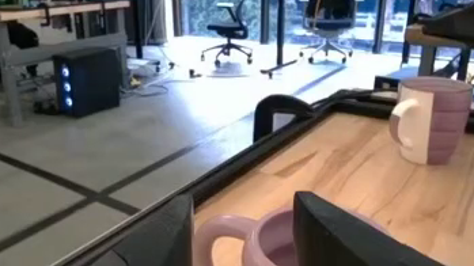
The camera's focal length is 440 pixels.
Looking at a transparency of this image from the side where it reads correctly, is the ribbed lavender mug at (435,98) to the right or left?
Answer:
right
Pushing it toward the image centre, which direction does the ribbed lavender mug go: right or left?
Answer:
left
If you swept your eyes up from the bottom edge of the picture, which of the handle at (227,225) or the ribbed lavender mug would you come to first?
Answer:
the handle
